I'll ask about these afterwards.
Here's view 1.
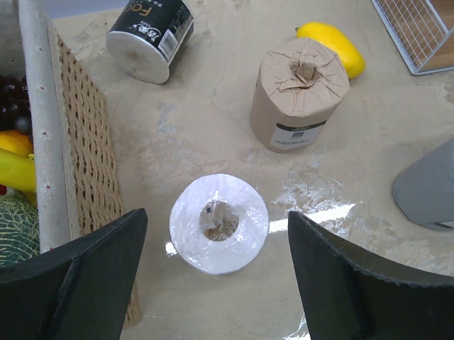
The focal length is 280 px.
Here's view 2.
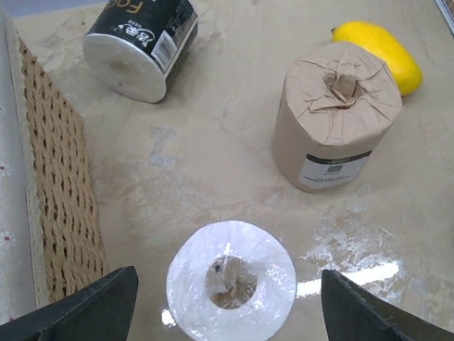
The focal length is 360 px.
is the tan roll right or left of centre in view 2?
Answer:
right
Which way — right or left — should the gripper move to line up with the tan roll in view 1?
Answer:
right
